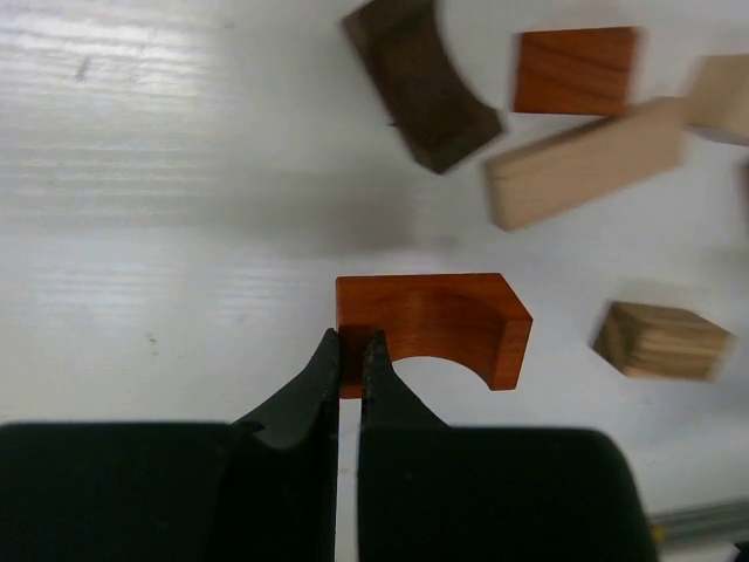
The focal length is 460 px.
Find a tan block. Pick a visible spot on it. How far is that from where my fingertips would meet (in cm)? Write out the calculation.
Where the fingertips would meet: at (355, 336), depth ~ 14.9 cm
Tan block: at (550, 176), depth ~ 18.8 cm
Ahead = object depth - fingertip depth = 18.8 - 14.9 = 3.9 cm
Right of the fingertips ~ 7.8 cm
Down from the fingertips ~ -6.1 cm
Straight-line distance = sqrt(ahead**2 + right**2 + down**2) = sqrt(3.9**2 + 7.8**2 + (-6.1)**2) = 10.6 cm
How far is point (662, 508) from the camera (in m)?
0.34
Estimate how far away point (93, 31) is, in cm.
14.4
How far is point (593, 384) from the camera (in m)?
0.27
